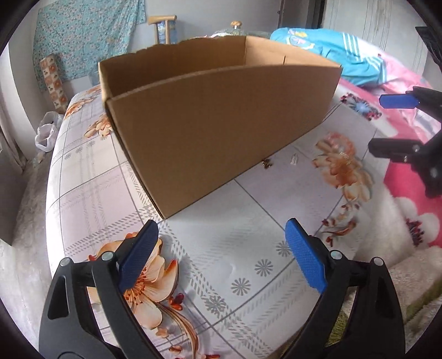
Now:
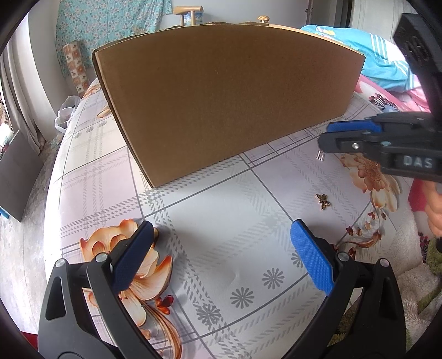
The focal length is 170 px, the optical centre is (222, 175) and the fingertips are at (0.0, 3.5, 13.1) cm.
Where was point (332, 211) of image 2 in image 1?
[308, 208]
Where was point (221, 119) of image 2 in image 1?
[219, 150]
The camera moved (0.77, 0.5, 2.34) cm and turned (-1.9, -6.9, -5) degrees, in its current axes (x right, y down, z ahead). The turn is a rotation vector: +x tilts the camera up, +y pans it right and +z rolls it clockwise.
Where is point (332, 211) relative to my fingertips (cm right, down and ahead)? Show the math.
Same point in image 1: (308, 208)
Lens distortion: too large to triangulate
Depth: about 12.3 cm
Right of the camera: about 9.6 cm
Down from the camera: about 3.1 cm
Offset = (right, down, depth) - fingertips = (9.6, 3.1, 12.3) - (0.0, 3.5, 13.1) = (9.6, -0.4, -0.8) cm
Would the fingertips close on that exact spot? no
